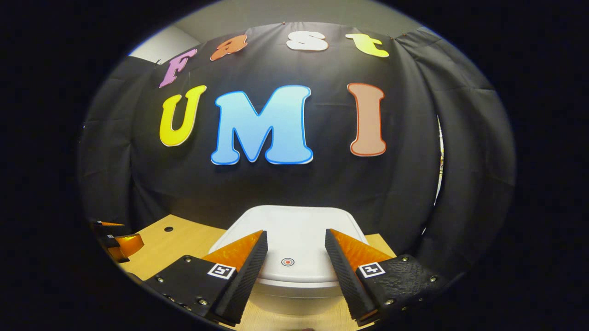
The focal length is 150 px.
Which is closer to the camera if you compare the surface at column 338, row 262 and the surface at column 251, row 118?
The surface at column 338, row 262.
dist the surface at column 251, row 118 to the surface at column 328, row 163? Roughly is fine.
11 in.
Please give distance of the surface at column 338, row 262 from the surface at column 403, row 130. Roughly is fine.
23 in.
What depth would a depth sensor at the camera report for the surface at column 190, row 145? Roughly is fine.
19 in.
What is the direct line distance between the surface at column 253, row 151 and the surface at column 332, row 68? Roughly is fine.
17 in.
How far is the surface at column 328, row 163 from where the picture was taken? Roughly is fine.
18 in.
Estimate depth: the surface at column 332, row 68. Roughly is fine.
15 in.
